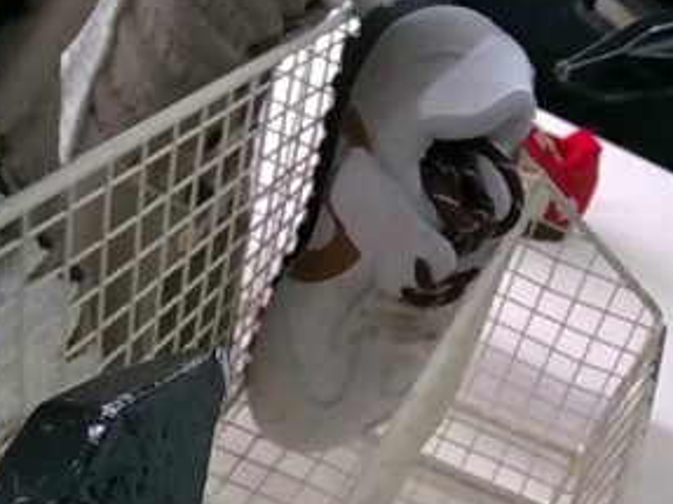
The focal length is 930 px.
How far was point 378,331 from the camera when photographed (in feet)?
0.96

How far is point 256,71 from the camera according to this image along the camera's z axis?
0.811 ft

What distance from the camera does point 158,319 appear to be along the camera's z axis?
282 millimetres

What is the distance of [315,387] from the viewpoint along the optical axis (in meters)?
0.31

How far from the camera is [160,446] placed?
8.4 centimetres

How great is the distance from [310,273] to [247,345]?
59 millimetres

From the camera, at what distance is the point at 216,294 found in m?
0.30

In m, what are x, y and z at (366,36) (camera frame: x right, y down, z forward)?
(0.010, -0.062, 0.271)

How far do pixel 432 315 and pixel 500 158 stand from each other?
0.05 metres

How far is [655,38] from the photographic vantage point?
0.961ft

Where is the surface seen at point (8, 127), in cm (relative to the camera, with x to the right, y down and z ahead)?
(-5.6, -2.1, 17.0)

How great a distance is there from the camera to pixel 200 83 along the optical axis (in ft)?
0.83

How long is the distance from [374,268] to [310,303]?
27 millimetres

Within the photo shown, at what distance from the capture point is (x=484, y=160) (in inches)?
10.50

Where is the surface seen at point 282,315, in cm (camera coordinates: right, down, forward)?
(-1.6, 2.1, 30.1)
